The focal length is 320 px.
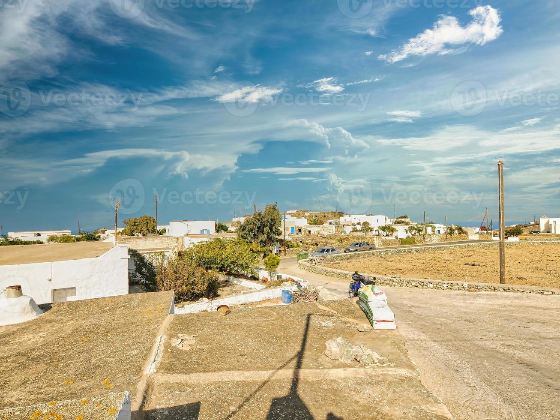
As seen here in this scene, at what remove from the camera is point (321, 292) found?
1819 cm

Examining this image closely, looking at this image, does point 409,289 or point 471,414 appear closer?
point 471,414

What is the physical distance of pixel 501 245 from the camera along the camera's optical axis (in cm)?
1879

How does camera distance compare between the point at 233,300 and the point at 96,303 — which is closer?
the point at 96,303

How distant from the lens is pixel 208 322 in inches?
403

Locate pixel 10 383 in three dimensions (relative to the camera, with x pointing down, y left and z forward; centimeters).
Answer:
(283, 437, 506)

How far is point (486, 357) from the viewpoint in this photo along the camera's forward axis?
9553mm

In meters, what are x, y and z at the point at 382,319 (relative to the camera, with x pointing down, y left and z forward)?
(3.63, -3.38, 10.66)

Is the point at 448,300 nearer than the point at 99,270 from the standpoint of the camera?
No

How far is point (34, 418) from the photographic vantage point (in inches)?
135

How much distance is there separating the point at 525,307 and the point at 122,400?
1706 centimetres

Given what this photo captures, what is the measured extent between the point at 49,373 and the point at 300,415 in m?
4.56

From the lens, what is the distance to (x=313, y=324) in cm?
1079

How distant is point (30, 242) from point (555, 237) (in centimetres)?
8513

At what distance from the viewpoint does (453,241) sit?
60.5 meters

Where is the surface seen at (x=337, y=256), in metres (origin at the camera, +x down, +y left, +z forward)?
(5.06, -6.09, 34.27)

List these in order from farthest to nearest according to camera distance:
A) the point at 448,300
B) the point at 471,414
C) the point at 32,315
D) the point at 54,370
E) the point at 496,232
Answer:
the point at 496,232 → the point at 448,300 → the point at 32,315 → the point at 471,414 → the point at 54,370

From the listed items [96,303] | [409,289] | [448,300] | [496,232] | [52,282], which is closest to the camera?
[96,303]

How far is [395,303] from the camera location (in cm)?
1646

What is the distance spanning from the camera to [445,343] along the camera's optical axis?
10.7 metres

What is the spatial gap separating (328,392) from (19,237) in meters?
67.5

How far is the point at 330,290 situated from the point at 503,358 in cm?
1091

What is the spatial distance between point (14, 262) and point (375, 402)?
14.7 metres
